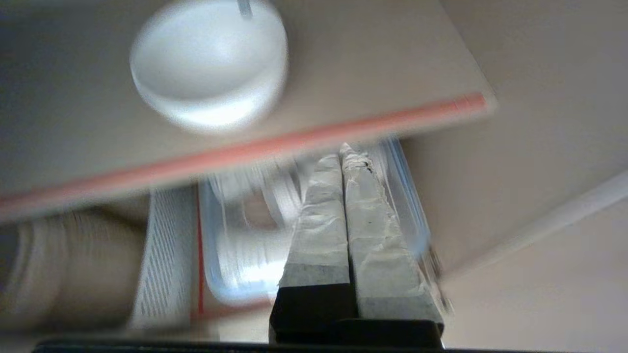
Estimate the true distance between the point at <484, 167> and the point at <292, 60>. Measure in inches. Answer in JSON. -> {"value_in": 8.3}
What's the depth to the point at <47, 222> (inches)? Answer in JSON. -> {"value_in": 14.0}
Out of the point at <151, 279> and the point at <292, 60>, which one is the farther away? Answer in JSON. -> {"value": "point at <151, 279>"}
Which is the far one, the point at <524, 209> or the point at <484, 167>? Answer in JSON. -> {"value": "point at <484, 167>"}
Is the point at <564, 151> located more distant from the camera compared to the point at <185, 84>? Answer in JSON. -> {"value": false}
